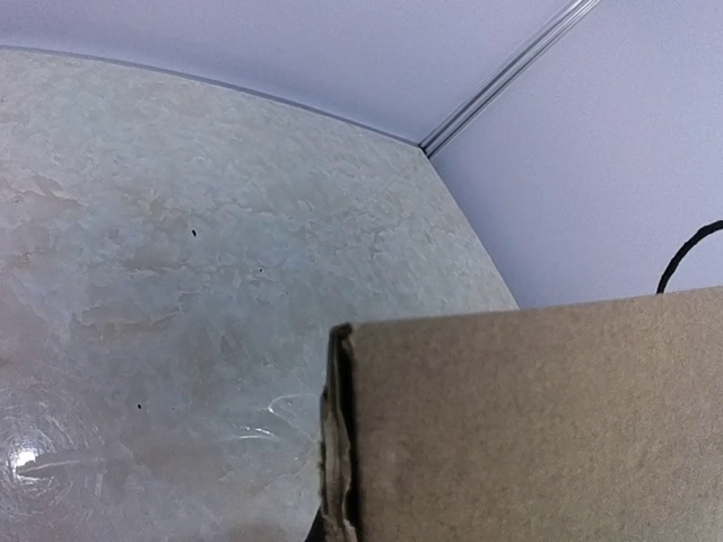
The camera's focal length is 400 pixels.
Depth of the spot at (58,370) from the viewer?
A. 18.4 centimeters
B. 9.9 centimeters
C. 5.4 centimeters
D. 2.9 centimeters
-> A
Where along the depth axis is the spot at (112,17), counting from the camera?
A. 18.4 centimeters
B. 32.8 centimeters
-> B
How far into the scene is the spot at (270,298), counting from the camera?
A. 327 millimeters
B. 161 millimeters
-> A
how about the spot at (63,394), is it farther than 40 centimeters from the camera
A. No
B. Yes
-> A
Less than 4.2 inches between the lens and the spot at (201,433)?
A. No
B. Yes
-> A
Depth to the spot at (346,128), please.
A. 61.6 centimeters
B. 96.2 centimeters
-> A
